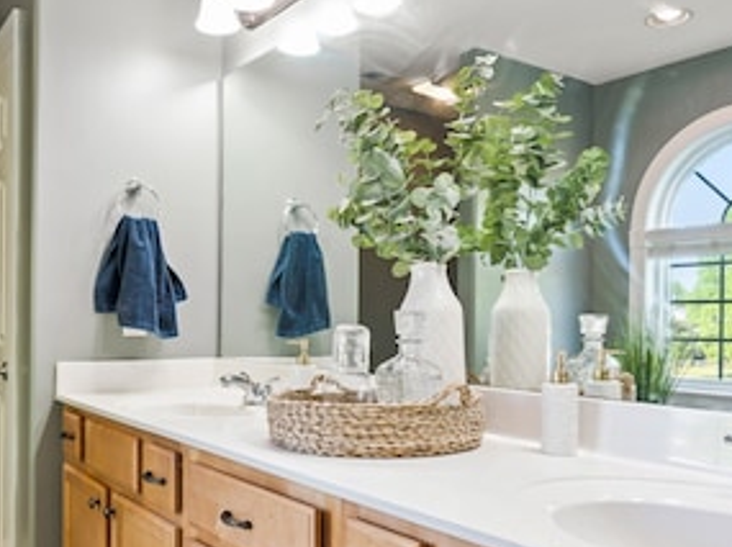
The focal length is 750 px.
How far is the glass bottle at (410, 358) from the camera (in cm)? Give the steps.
Edge pixels: (409, 309), (409, 404)
Actual size ≈ 18.9 cm
Size in the image = 404 - 309 = 95 px
Distance = focal length × actual size / size in the image = 750 × 18.9 / 95 = 149.2 cm
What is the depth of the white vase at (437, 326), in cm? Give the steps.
Edge pixels: (415, 264), (461, 384)
Actual size ≈ 27.8 cm
Size in the image = √((461 - 415)² + (384 - 264)²) = 129 px
Distance = focal length × actual size / size in the image = 750 × 27.8 / 129 = 161.6 cm
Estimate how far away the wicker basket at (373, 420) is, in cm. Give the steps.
Edge pixels: (266, 424), (483, 420)
Actual size ≈ 38.6 cm
Size in the image = √((483 - 266)² + (424 - 420)²) = 217 px
Distance = focal length × actual size / size in the image = 750 × 38.6 / 217 = 133.4 cm
